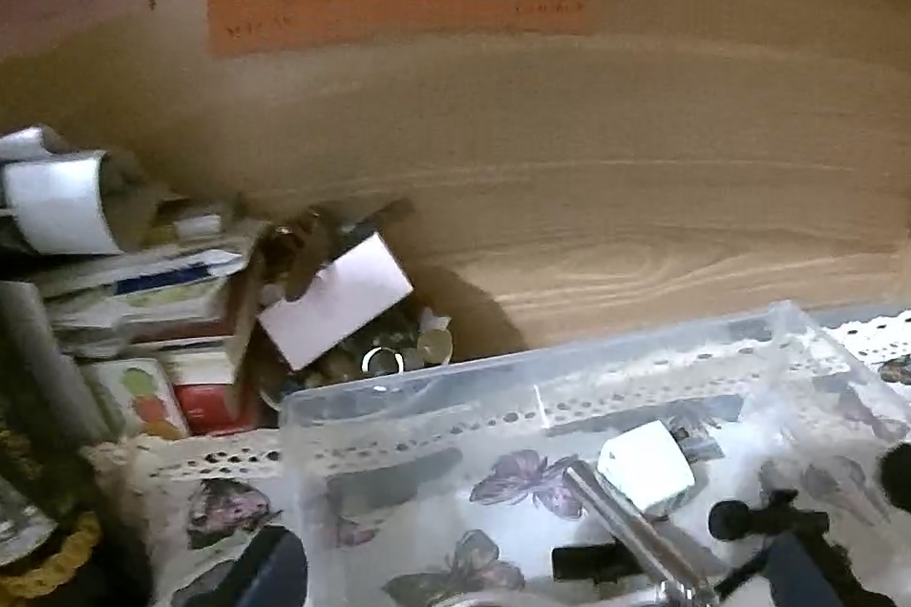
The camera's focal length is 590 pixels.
Would panning the wrist camera slightly left bring the silver metal tube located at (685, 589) nearer the image centre?
A. yes B. no

B

In a list sorted by decreasing x-coordinate, would an object exactly at the image centre come before or after the silver metal tube?
A. before B. after

B

If the frame stays fixed, which way must the picture move to put the white charger cube located at (643, 460) in the centre, left or right?
A. right B. left

B

